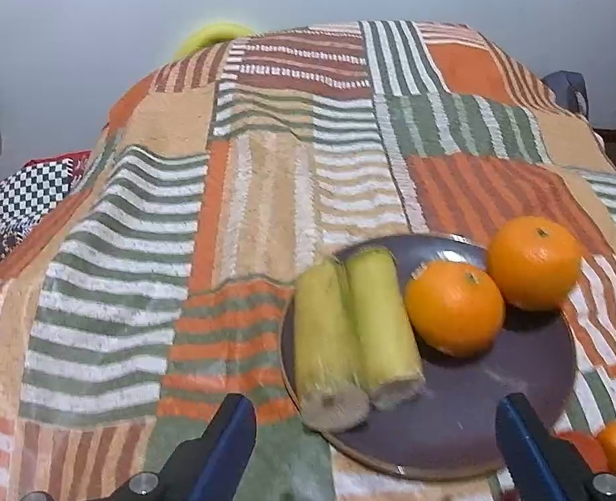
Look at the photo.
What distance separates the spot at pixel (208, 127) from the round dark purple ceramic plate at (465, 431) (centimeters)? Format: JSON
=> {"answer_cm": 39.8}
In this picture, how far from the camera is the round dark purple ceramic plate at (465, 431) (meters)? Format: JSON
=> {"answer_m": 0.206}
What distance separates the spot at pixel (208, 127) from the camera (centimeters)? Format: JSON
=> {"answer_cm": 44.8}
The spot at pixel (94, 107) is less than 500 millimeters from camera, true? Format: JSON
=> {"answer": false}
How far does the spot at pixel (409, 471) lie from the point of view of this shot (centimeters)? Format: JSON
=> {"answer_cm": 18.2}
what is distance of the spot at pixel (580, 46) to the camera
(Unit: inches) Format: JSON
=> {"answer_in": 51.3}
